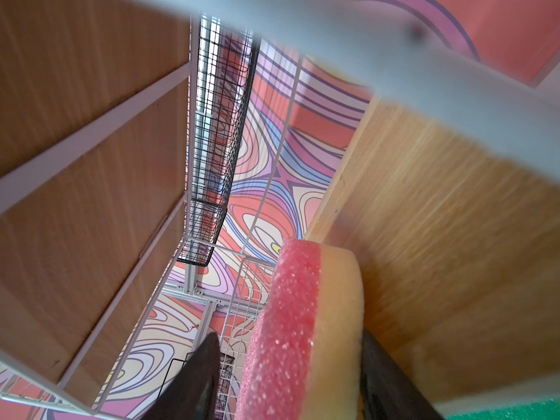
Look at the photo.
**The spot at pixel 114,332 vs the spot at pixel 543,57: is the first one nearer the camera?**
Yes.

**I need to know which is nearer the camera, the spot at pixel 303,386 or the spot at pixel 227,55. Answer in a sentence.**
The nearer one is the spot at pixel 303,386.

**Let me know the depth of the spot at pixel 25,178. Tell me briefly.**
3.5 inches, roughly.

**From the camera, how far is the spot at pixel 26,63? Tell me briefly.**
About 3.2 inches from the camera.

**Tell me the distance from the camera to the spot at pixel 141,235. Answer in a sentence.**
The camera is 8.1 inches from the spot at pixel 141,235.

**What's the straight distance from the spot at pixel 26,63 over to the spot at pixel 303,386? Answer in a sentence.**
The distance is about 5.3 inches.

